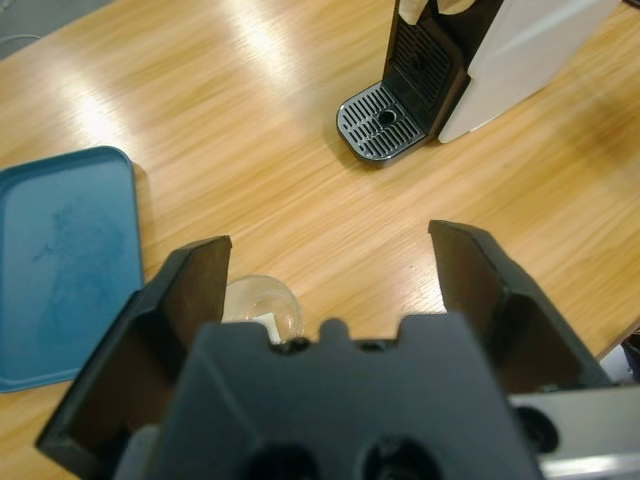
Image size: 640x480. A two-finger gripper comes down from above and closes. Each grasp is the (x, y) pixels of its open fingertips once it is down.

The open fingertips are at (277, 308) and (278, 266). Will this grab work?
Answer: Yes

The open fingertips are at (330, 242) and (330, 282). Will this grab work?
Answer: No

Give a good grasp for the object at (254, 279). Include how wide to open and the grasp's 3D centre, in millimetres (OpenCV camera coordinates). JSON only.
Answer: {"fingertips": [[266, 301], [269, 268]], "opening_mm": 30, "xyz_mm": [-53, 23, 268]}

